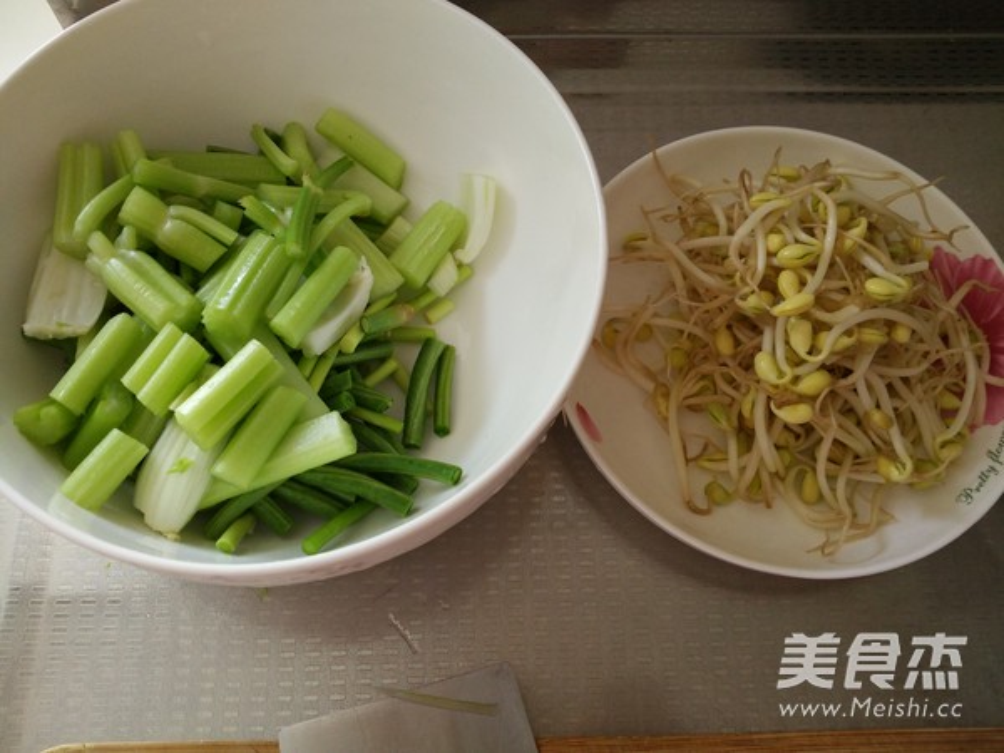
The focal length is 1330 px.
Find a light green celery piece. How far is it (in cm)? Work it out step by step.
Pixel: (295, 455)
Edges: (199, 506), (350, 427)
Size in the image = √((350 - 199)² + (506 - 427)²) = 170 px
Physical size ≈ 5.3 cm
Depth = focal length × physical size / size in the image = 1330 × 5.3 / 170 = 41.5 cm
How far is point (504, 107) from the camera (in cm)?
45.4
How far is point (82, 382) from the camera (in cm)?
41.8
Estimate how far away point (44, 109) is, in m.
0.434
